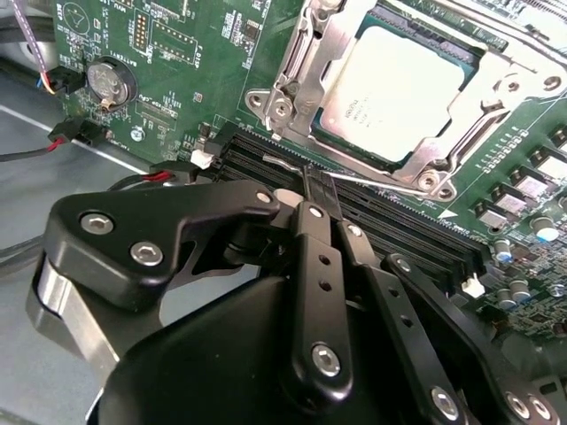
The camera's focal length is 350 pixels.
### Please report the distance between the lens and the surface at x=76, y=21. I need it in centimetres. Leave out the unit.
15.0

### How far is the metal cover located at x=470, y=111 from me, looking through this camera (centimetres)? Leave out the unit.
12.6

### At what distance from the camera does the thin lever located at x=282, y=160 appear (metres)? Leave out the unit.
0.164

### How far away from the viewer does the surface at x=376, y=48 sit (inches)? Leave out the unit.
4.7

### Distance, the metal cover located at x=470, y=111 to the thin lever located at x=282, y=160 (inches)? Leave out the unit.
3.1

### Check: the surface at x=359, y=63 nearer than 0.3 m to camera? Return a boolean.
true

